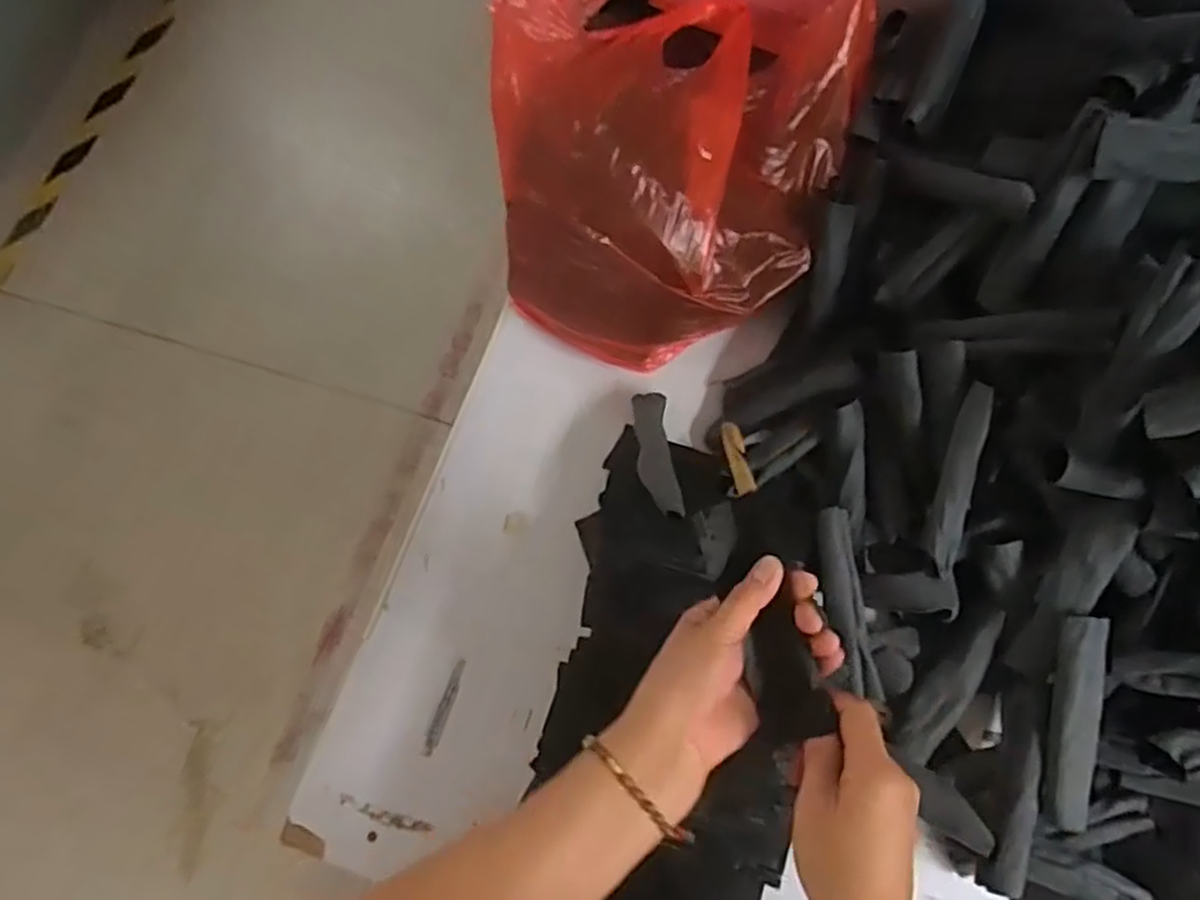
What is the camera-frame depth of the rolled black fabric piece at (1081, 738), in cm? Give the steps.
Edge pixels: (1084, 615), (1066, 832)
Actual size parallel to the image plane ≈ 15.8 cm
Size in pixels = √((1084 - 1066)² + (832 - 615)²) = 218 px
Focal length ≈ 730 px
Depth = focal length × actual size / size in pixels = 730 × 15.8 / 218 = 52.9 cm
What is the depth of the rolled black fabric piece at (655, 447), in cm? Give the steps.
Edge pixels: (643, 393), (666, 514)
Actual size parallel to the image plane ≈ 10.7 cm
Size in pixels = √((666 - 643)² + (514 - 393)²) = 123 px
Depth = focal length × actual size / size in pixels = 730 × 10.7 / 123 = 63.5 cm
